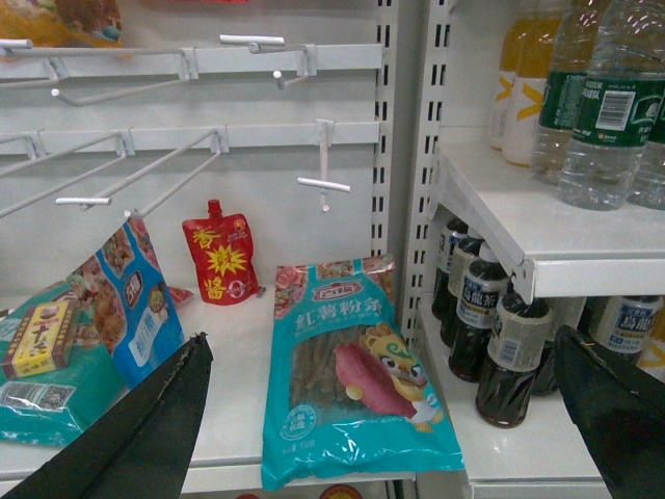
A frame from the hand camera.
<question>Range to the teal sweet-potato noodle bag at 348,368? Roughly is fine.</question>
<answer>49 cm.</answer>
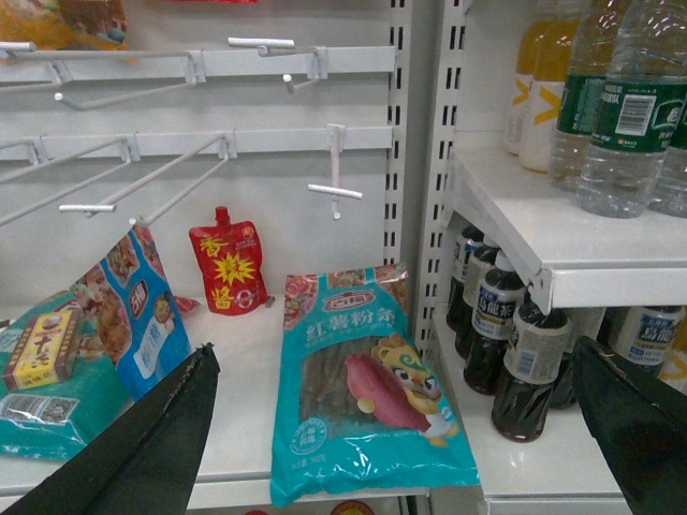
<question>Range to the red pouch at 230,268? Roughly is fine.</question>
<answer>65 cm.</answer>
